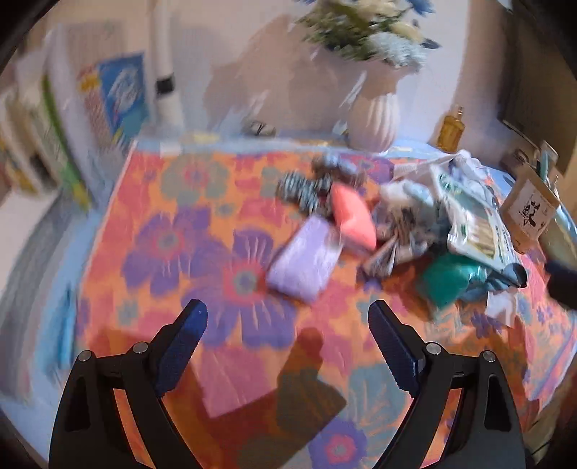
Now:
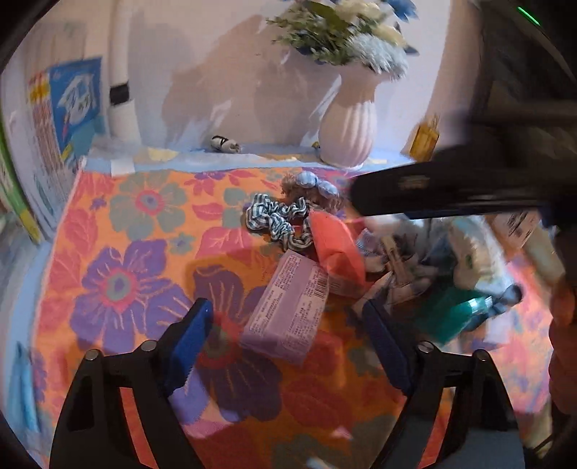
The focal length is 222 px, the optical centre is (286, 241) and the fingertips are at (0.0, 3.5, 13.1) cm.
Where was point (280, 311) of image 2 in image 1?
[299, 259]
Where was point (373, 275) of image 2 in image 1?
[382, 241]
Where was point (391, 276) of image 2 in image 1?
[395, 240]
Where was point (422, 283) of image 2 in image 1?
[421, 247]
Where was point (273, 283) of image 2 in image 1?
[297, 238]
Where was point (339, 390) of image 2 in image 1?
[344, 333]
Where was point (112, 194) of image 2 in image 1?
[162, 170]
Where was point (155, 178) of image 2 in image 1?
[200, 158]
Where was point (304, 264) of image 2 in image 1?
[323, 227]
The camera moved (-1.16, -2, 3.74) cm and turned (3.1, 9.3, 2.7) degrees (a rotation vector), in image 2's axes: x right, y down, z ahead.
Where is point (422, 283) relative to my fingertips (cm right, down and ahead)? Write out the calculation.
Match in image 1: (421, 247)
Lens distortion: noticeable, but triangulation still works here
Without the rotation = (421, 247) rotated by (-3.1, -9.3, -2.7) degrees = (376, 253)
Disparity in x = 376 - 422 = -46 px
Pixels from centre = 376 - 286 = 90 px
Depth = (focal length * move right - pixels from centre * move ahead) / disparity = (222 * (-1.16) - 90 * 3.74) / (-46) = (-257.52 - 336.6) / (-46) = -594.12 / (-46) = 12.9 cm
Right of the camera: about 9.3 cm
Down from the camera: about 2.9 cm
From the fingertips = (right, down, depth) - fingertips = (9.3, 2.9, 12.9) - (0.0, 3.5, 13.1) = (9.3, -0.6, -0.2) cm
Between the fingers? no
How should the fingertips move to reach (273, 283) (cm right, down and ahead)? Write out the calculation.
Match in image 1: (297, 238)
Lens distortion: small
Without the rotation = (297, 238) rotated by (-3.1, -9.3, -2.7) degrees = (261, 250)
Disparity in y = 250 - 283 = -33 px
Pixels from centre = 250 - 241 = 9 px
Depth = (focal length * move down - pixels from centre * move ahead) / disparity = (222 * (-2) - 9 * 3.74) / (-33) = (-444 - 33.66) / (-33) = -477.66 / (-33) = 14.5 cm
Right of the camera = (x - centre x) * depth / focal length = (273 - 286) * 14.5 / 222 = -0.8 cm
Down from the camera = (y - centre y) * depth / focal length = (283 - 241) * 14.5 / 222 = 2.7 cm
From the fingertips = (right, down, depth) - fingertips = (-0.8, 2.7, 14.5) - (0.0, 3.5, 13.1) = (-0.8, -0.8, 1.4) cm
Between the fingers? no
